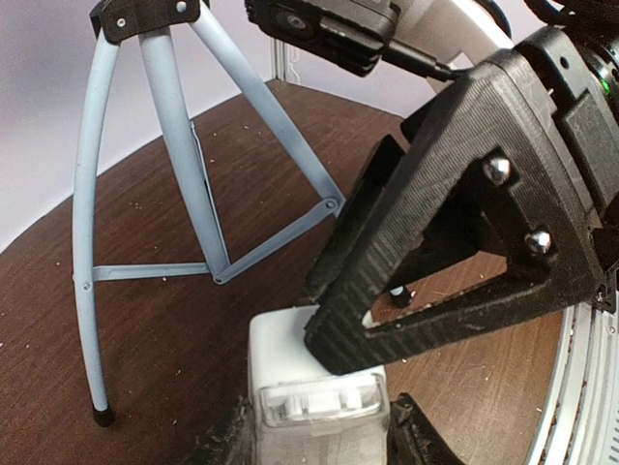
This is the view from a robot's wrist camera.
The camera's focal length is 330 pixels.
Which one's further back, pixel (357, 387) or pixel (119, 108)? pixel (119, 108)
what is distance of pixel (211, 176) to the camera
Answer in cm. 46.0cm
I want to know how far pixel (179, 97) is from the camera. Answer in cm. 17.3cm
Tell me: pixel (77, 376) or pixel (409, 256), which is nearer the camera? pixel (409, 256)
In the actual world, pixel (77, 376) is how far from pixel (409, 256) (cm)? 33.5cm
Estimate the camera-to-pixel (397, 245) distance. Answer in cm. 7.1cm
